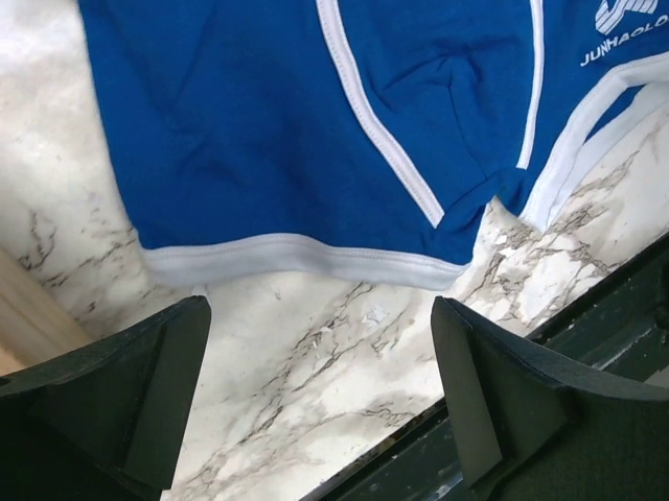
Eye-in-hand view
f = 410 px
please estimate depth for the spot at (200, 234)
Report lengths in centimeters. 18 cm
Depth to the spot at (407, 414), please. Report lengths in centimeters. 27 cm
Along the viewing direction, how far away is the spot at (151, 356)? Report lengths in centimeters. 10 cm
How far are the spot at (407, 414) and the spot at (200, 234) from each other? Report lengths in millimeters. 179 mm
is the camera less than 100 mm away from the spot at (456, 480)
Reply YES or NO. NO
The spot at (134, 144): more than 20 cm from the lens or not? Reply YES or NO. NO
